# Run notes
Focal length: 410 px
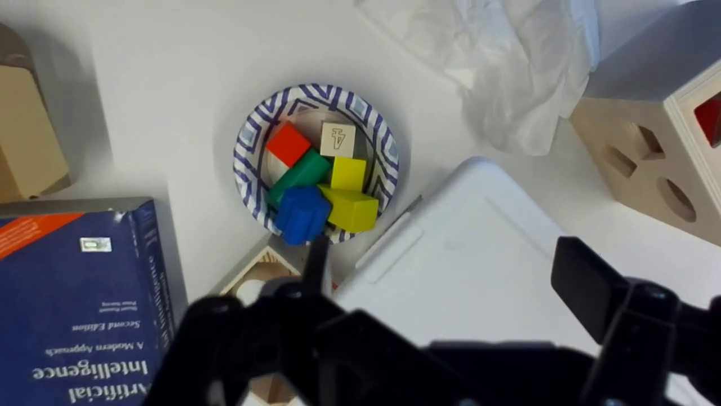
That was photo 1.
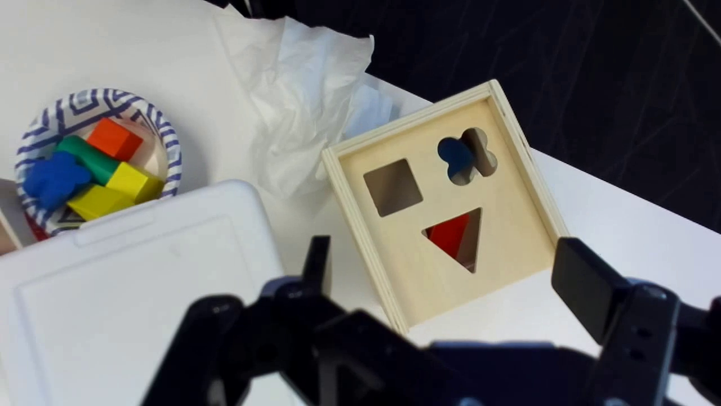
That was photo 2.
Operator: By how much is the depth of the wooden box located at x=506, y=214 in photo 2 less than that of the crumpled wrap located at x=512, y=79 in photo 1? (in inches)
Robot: 3.3 inches
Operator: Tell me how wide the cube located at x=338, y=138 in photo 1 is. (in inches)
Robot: 1.3 inches
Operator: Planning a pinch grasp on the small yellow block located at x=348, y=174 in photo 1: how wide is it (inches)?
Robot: 1.2 inches
